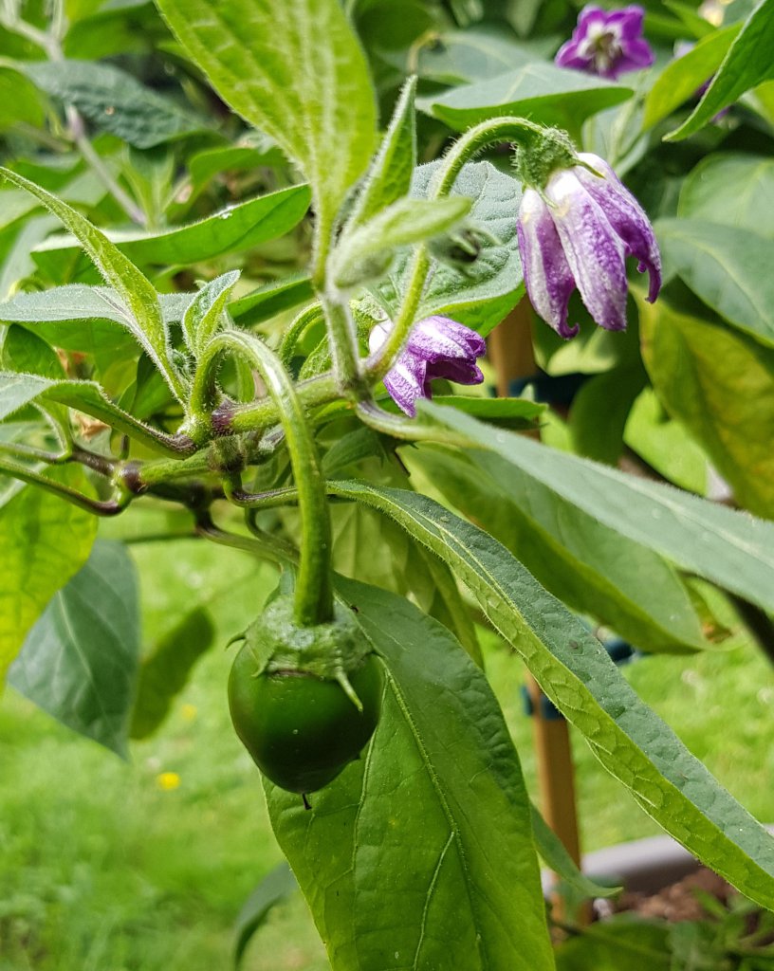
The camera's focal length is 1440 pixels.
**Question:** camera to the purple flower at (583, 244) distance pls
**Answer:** Estimated at 23.6cm.

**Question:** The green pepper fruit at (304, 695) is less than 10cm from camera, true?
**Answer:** Nope.

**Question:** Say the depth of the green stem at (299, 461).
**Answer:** It's about 20.5cm away.

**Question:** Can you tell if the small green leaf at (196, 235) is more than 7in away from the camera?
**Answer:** Yep.

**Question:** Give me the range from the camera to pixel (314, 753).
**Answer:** 22.0cm.

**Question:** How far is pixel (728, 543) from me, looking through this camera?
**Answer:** Approximately 18.8cm.

